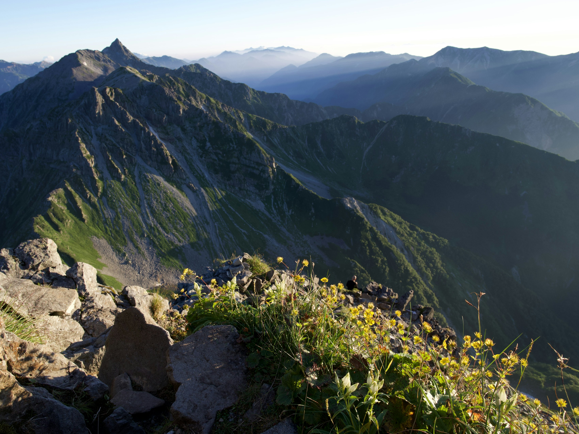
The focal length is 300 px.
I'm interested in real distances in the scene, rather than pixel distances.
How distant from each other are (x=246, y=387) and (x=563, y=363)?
510 centimetres

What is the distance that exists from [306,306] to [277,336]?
953 millimetres

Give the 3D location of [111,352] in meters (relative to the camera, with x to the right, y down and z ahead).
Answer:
(-4.66, 3.57, 7.75)

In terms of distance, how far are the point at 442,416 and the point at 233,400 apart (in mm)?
3554

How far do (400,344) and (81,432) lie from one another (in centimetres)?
674

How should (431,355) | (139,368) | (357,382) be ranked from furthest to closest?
(139,368)
(431,355)
(357,382)

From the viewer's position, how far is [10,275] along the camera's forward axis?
1693 centimetres

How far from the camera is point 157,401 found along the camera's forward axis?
21.1ft

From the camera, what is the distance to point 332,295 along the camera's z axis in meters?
7.51

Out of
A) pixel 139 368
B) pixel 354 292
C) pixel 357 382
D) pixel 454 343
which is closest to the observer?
pixel 357 382

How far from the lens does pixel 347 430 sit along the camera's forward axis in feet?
14.4

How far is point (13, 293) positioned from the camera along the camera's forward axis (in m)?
11.7

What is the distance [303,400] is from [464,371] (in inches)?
107

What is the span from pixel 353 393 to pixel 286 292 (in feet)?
8.93

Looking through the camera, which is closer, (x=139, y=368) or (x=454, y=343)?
(x=454, y=343)

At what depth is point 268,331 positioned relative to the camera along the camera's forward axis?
629 centimetres

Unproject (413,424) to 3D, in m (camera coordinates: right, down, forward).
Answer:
(1.71, 2.89, 4.23)

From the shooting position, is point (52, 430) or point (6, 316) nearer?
point (52, 430)

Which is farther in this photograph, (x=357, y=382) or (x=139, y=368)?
(x=139, y=368)

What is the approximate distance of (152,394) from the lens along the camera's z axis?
264 inches

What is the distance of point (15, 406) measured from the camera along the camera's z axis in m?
4.89

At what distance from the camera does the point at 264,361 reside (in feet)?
20.1

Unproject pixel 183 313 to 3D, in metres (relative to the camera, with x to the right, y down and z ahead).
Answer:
(-4.70, 4.33, 13.16)
